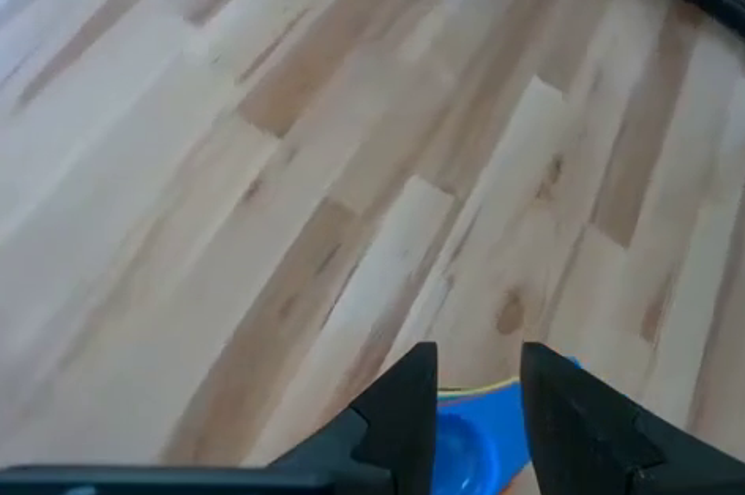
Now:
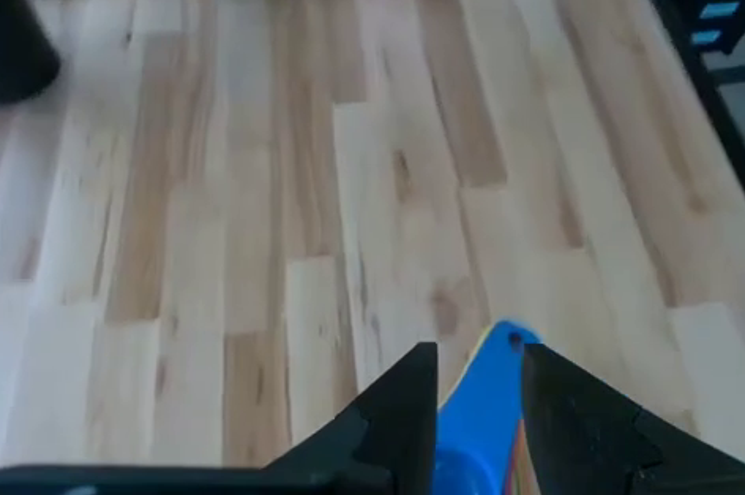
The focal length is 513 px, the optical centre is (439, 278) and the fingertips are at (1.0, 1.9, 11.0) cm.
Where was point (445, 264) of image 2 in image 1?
[536, 274]
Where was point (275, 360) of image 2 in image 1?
[351, 250]
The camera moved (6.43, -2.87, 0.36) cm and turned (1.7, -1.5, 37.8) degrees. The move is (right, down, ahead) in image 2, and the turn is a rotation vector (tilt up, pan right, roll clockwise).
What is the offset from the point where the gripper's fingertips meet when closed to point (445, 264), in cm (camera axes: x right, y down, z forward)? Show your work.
Match in image 1: (536, 274)
Lens distortion: small
Corrected for the turn = (536, 274) rotated by (-1.7, 1.5, -37.8) degrees = (531, 225)
Shift in x = 531 - 445 = 86 px
Pixels from centre = 531 - 439 = 92 px
Depth = (focal length · move right - pixels from centre · move ahead) / shift = (513 · 6.43 - 92 · 0.36) / 86 = (3298.59 - 33.12) / 86 = 3265.47 / 86 = 38.0 cm
Right of the camera = (x - centre x) · depth / focal length = (445 - 439) · 38.0 / 513 = 0.4 cm
Down from the camera = (y - centre y) · depth / focal length = (264 - 278) · 38.0 / 513 = -1.0 cm
From the fingertips = (right, down, depth) - fingertips = (0.4, -1.0, 38.0) - (1.0, 1.9, 11.0) = (-0.6, -2.9, 27.0) cm
Would the fingertips close on that exact spot? no
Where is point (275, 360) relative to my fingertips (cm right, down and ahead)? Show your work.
Match in image 1: (351, 250)
Lens distortion: small
Corrected for the turn = (351, 250) rotated by (-1.7, 1.5, -37.8) degrees = (370, 320)
Shift in x = 370 - 275 = 95 px
Pixels from centre = 370 - 439 = -69 px
Depth = (focal length · move right - pixels from centre · move ahead) / shift = (513 · 6.43 - (-69) · 0.36) / 95 = (3298.59 - (-24.84)) / 95 = 3323.43 / 95 = 35.0 cm
Right of the camera = (x - centre x) · depth / focal length = (275 - 439) · 35.0 / 513 = -11.2 cm
Down from the camera = (y - centre y) · depth / focal length = (360 - 278) · 35.0 / 513 = 5.6 cm
From the fingertips = (right, down, depth) - fingertips = (-11.2, 5.6, 35.0) - (1.0, 1.9, 11.0) = (-12.2, 3.7, 24.0) cm
Would the fingertips close on that exact spot? no
